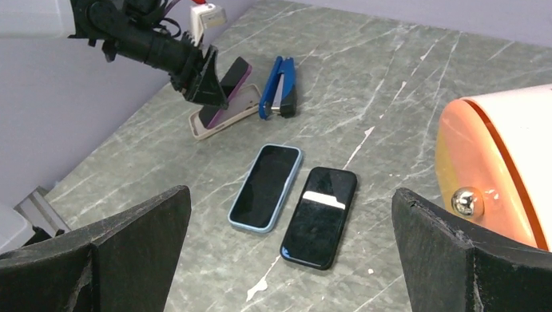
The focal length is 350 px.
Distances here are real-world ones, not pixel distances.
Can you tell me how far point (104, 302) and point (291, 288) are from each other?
0.39 meters

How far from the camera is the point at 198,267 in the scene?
0.52m

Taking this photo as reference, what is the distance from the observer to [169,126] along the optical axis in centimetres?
73.4

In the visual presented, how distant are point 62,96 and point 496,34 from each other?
2.726ft

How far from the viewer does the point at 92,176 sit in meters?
0.72

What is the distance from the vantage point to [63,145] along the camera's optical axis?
746 millimetres

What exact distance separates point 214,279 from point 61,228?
1.127 feet

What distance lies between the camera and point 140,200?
0.64m

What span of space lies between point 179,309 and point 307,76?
463 millimetres

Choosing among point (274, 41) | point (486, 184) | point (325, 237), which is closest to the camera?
point (486, 184)

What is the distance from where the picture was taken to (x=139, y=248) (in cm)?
10.8

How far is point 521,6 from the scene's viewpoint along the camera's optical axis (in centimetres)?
52.9

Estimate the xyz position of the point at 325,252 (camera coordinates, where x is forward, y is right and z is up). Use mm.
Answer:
(457, 66, -128)

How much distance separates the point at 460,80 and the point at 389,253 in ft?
1.07

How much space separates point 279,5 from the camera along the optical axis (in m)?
0.88

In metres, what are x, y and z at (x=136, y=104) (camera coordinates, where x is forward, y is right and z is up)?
(0.825, -0.321, 0.120)

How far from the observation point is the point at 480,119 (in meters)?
0.23

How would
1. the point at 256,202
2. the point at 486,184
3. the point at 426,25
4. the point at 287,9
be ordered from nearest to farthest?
1. the point at 486,184
2. the point at 256,202
3. the point at 426,25
4. the point at 287,9

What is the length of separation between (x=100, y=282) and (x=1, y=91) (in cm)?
71.6

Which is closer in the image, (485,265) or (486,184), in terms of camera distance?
(485,265)

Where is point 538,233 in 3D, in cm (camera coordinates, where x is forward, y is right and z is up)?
(17.3, 14.0, -4.2)

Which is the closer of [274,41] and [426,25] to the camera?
[426,25]

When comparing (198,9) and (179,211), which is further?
(198,9)
